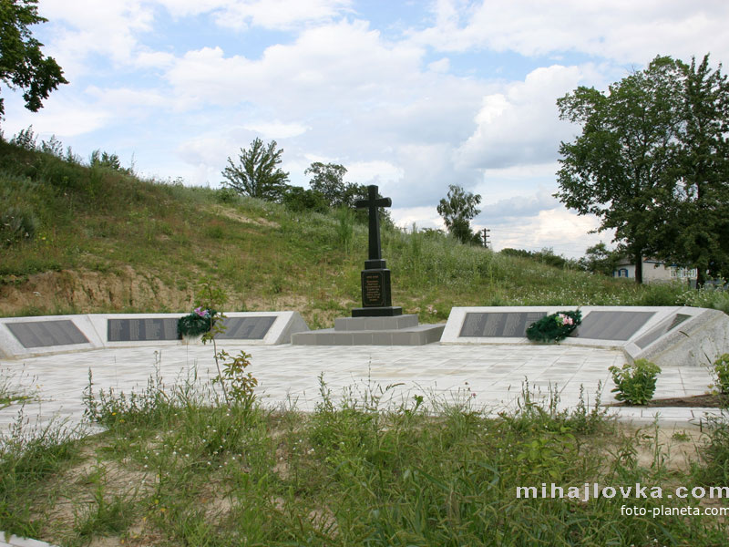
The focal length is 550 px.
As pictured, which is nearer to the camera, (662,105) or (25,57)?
(25,57)

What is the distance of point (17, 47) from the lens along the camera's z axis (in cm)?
1795

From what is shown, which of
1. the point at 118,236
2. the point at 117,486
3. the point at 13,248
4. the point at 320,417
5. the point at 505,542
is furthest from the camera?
the point at 118,236

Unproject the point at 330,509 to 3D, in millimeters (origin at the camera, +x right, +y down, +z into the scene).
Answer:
(-174, 1193, 2786)

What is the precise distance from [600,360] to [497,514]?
21.6 feet

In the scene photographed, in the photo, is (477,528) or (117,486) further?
(117,486)

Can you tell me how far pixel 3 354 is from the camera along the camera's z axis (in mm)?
10143

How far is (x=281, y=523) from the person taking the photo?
8.36ft

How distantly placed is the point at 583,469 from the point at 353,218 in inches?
853

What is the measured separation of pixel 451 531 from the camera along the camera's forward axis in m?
2.13

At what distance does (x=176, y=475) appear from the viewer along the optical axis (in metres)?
3.18

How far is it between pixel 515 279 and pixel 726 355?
17169 millimetres

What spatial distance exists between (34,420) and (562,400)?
466 centimetres

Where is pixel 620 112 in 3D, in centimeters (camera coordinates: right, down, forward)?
(1256, -791, 2718)

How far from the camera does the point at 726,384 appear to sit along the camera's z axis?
13.3 ft

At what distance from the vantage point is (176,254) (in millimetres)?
19200

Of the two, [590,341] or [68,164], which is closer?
[590,341]

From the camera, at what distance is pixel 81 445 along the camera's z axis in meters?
3.76

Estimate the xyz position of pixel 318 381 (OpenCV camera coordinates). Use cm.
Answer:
(-58, 135, 687)

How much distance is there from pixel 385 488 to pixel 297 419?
1.56 m

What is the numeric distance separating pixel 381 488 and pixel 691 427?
223cm

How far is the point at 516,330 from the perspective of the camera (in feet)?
36.6

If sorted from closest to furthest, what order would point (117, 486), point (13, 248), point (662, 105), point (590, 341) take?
point (117, 486), point (590, 341), point (13, 248), point (662, 105)
